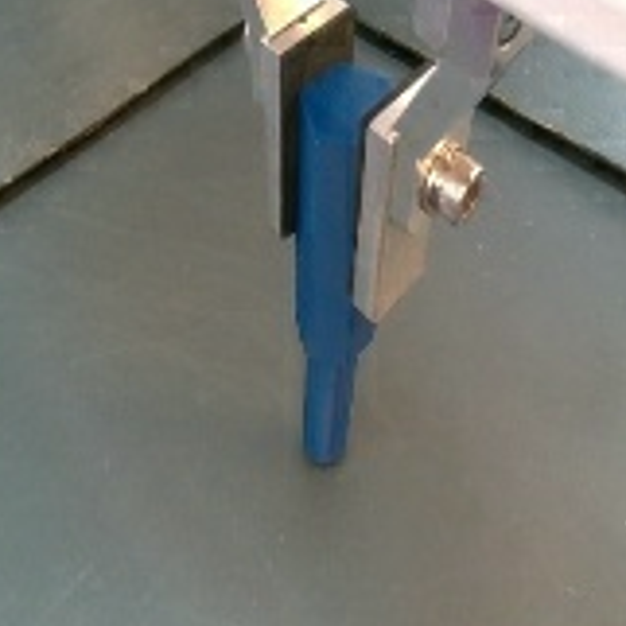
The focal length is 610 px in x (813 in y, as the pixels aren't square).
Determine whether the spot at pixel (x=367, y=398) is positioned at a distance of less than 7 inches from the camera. nope
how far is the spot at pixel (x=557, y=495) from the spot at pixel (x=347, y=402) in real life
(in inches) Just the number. 2.9
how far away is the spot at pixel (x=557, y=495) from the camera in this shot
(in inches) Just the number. 7.7
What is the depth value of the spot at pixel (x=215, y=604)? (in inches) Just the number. 7.0
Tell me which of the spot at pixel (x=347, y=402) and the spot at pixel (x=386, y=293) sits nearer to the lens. spot at pixel (x=386, y=293)
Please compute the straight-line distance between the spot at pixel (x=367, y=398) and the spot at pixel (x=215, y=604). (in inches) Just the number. 3.0
